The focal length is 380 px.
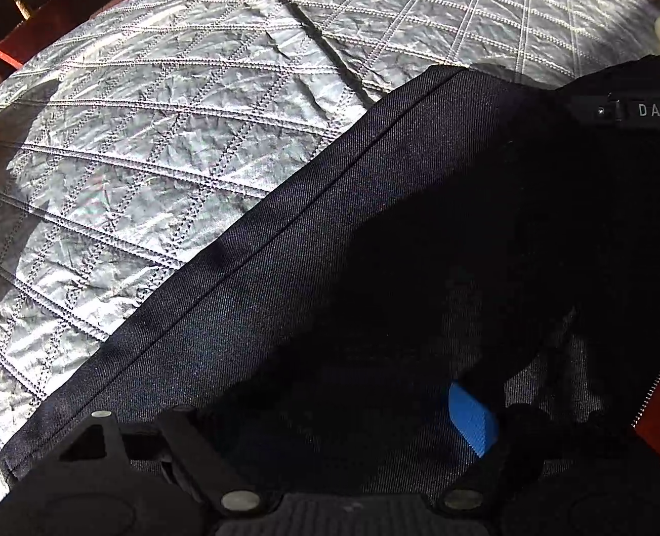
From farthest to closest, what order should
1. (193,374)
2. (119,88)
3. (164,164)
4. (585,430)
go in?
(119,88), (164,164), (193,374), (585,430)

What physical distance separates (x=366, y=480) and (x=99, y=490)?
0.11m

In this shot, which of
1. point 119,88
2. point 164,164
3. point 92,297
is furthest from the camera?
point 119,88

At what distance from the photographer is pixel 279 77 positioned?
0.755 ft

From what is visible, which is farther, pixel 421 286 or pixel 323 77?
pixel 323 77

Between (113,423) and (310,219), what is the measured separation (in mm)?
121

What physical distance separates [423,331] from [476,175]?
0.09m

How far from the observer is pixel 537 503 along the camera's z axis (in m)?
0.05

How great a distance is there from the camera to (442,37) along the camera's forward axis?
0.795 feet

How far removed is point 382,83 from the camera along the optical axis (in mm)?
221

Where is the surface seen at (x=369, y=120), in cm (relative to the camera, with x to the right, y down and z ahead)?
(2.1, -8.0, 19.4)

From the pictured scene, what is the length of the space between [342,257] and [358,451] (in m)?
0.08

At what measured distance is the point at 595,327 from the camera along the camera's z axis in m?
0.14

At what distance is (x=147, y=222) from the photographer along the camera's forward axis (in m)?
0.19

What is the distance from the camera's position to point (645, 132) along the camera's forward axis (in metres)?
0.13

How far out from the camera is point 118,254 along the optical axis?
18.7 centimetres

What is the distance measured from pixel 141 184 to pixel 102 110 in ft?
0.34

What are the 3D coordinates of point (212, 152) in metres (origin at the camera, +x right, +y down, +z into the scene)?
(-0.069, -0.068, 0.207)

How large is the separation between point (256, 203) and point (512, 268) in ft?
0.42

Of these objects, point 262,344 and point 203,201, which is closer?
point 262,344

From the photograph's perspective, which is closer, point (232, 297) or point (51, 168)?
point (232, 297)

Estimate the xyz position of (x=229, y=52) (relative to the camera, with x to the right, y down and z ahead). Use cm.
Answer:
(-7.8, -16.5, 24.7)

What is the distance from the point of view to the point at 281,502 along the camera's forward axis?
57mm
